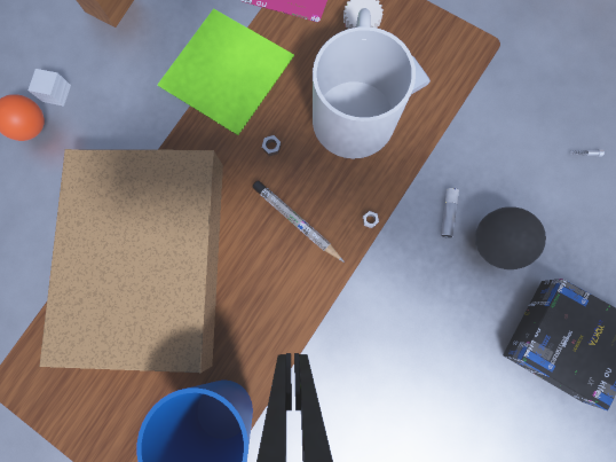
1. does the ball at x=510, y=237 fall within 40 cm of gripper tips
yes
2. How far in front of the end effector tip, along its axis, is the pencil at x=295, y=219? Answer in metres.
about 0.243 m
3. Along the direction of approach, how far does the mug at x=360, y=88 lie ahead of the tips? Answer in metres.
about 0.310 m
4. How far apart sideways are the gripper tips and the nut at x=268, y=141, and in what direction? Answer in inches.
left: 0.8 in
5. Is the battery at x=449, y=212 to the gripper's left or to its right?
right
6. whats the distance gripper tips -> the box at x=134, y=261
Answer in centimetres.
about 24.3 cm
